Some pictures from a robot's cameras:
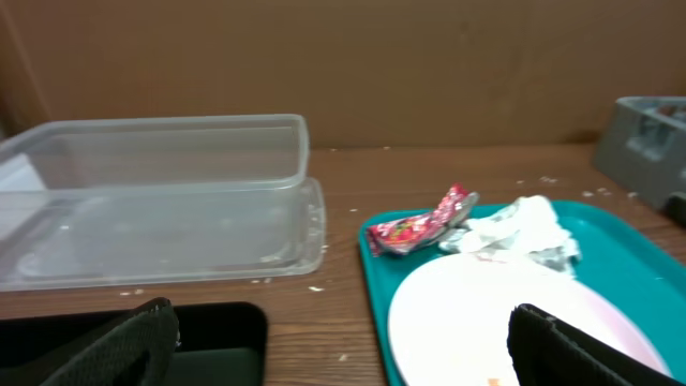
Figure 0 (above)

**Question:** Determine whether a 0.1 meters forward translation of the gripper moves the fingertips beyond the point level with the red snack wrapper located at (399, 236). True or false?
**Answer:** False

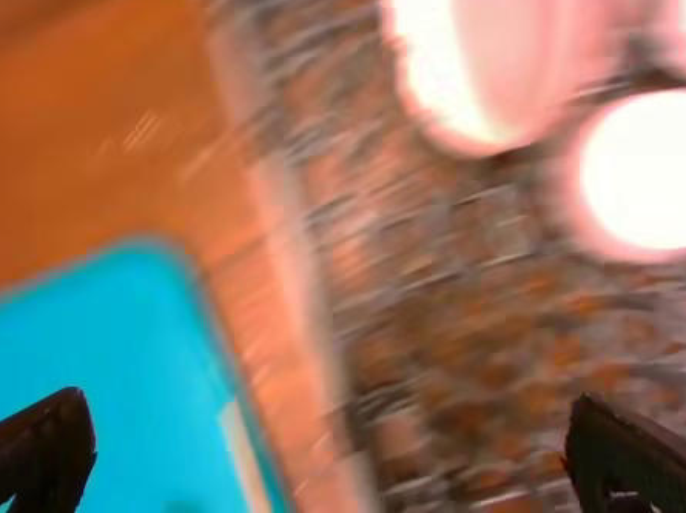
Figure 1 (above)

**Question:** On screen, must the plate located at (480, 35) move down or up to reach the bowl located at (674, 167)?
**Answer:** Down

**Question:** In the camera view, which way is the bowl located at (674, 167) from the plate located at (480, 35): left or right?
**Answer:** Right

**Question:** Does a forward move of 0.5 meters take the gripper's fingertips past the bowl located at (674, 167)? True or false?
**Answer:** True

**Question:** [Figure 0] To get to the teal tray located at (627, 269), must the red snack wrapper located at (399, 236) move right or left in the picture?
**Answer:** Right

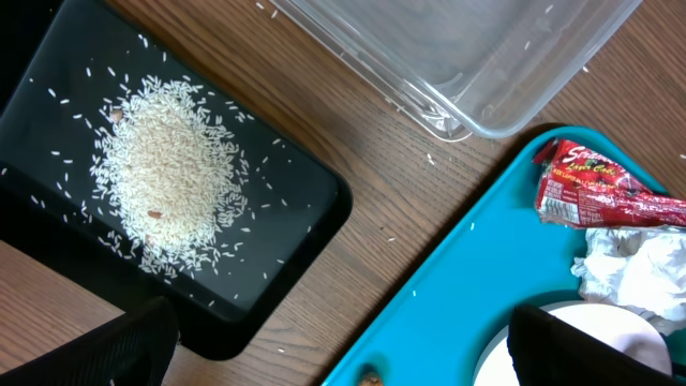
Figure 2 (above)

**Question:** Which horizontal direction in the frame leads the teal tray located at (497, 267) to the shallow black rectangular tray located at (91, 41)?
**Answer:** Left

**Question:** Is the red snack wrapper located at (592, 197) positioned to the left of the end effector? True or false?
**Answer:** False

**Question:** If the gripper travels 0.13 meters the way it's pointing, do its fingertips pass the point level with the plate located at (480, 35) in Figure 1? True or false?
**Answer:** False

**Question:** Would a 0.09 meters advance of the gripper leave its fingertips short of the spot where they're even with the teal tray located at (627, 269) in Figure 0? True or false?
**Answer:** True

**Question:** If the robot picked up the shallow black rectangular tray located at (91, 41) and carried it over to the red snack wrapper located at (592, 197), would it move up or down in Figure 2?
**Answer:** Down

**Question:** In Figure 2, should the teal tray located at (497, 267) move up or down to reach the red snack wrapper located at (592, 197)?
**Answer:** Up

